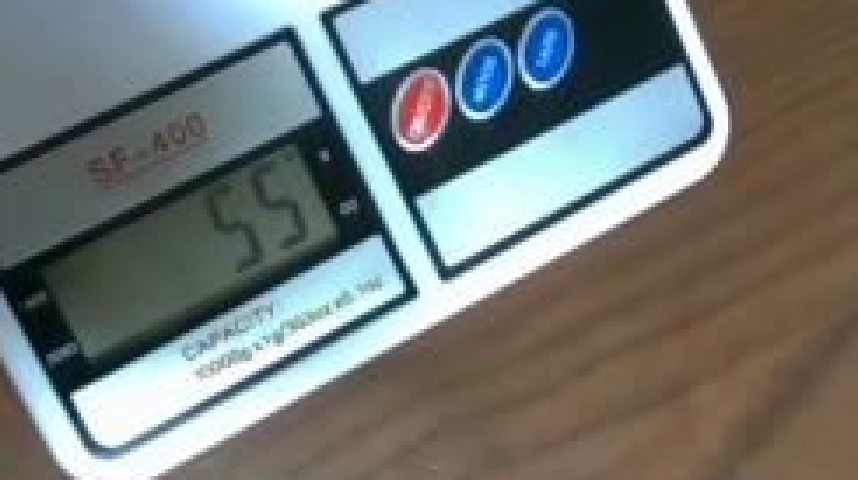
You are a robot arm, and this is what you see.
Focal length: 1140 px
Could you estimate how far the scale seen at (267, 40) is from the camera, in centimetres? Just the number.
20.8
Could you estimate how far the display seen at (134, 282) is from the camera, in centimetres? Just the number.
20.3
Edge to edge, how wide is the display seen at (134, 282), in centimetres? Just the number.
1.9
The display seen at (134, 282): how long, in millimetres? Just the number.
51
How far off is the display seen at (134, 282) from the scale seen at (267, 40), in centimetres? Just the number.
5.0
